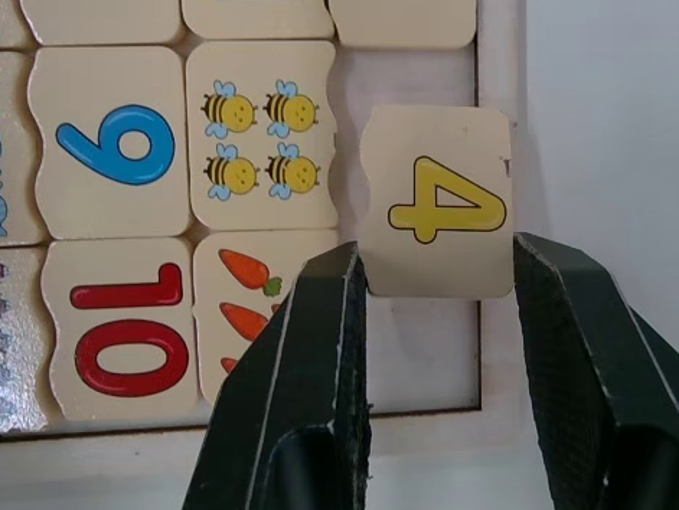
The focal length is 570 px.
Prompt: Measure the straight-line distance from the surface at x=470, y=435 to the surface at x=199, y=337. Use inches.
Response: 2.5 inches.

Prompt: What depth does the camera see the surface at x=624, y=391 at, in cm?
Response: 6.2 centimeters.

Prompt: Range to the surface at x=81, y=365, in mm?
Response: 116 millimeters.

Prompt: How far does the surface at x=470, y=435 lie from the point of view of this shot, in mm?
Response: 127 millimeters.

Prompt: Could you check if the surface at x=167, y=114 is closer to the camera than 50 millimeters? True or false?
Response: False.

